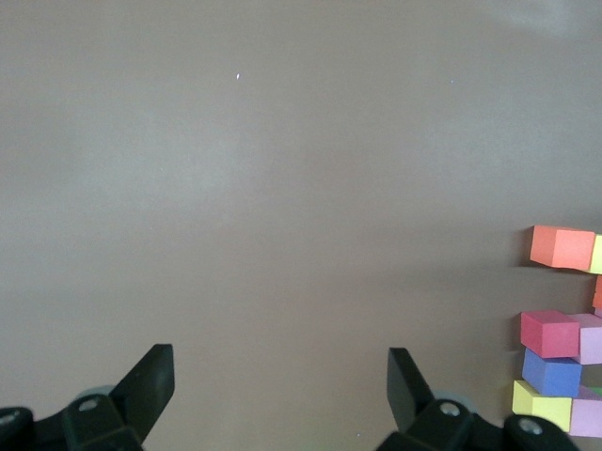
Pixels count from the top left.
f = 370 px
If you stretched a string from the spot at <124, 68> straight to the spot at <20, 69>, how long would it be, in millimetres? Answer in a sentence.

The 3D distance between the spot at <124, 68> and the spot at <20, 69> comes to 181 millimetres.

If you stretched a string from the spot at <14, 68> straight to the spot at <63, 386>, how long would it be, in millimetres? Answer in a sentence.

The 3D distance between the spot at <14, 68> and the spot at <63, 386> comes to 581 millimetres.

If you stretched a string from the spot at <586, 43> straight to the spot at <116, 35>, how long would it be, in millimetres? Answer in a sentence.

The 3D distance between the spot at <586, 43> and the spot at <116, 35> comes to 786 millimetres.

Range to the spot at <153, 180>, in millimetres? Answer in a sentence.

The spot at <153, 180> sits 640 millimetres from the camera.

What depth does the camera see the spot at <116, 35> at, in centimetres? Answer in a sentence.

The z-distance from the camera to the spot at <116, 35> is 61.3 centimetres.

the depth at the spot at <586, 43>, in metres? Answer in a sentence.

Relative to the camera, the spot at <586, 43> sits at a depth of 0.599 metres.

